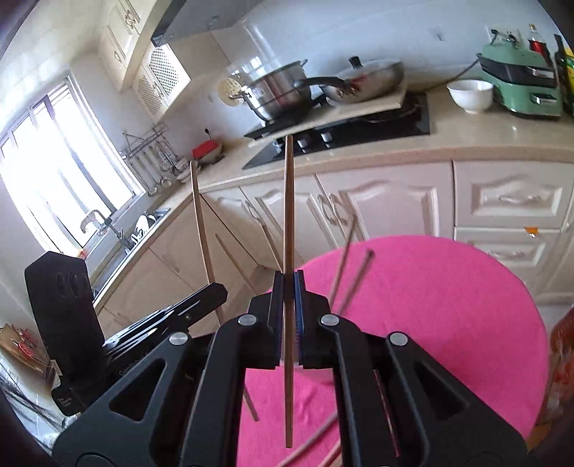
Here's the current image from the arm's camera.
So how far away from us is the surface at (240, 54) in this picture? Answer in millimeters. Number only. 1006
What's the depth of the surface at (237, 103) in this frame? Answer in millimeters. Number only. 1263
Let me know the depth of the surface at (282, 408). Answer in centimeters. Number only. 24.4
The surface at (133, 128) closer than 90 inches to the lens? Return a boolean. True
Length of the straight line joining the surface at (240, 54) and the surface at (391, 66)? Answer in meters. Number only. 0.936
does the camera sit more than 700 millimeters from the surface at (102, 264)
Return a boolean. True
